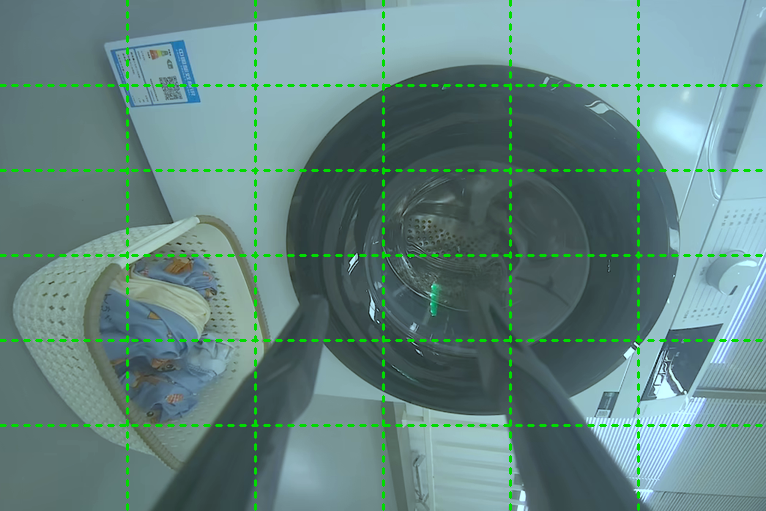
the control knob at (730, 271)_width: 2 inches.
